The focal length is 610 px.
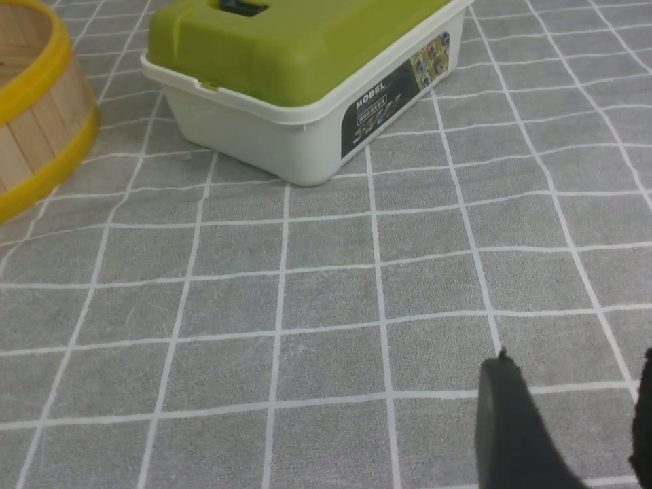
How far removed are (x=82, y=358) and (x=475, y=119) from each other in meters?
0.265

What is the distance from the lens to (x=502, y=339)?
258 millimetres

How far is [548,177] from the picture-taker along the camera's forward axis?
13.03 inches

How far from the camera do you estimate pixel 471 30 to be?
1.592ft

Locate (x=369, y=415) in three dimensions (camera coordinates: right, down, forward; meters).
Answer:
(0.017, 0.068, 0.242)

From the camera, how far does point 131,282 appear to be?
317 millimetres

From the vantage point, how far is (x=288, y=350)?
272 mm

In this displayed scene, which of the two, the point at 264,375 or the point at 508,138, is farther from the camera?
the point at 508,138

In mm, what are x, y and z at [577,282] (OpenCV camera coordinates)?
(113, 17, 275)

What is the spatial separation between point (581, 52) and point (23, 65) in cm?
39.0

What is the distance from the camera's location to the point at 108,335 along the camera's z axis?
0.965 ft

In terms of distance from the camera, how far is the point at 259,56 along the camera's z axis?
1.018 ft

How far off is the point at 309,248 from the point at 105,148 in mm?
183

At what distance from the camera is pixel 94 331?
29.7cm

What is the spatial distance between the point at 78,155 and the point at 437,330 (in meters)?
0.264

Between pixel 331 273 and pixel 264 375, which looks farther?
pixel 331 273

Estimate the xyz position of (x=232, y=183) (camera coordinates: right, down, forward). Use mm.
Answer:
(-56, -37, 370)

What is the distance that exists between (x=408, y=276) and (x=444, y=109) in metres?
0.156

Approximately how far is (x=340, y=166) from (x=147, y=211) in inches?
4.49

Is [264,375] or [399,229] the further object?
[399,229]

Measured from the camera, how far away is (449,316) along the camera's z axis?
0.272 m

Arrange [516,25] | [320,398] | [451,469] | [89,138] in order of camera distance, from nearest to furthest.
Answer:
[451,469]
[320,398]
[89,138]
[516,25]

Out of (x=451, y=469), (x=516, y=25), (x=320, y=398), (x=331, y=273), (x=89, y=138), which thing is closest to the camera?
(x=451, y=469)
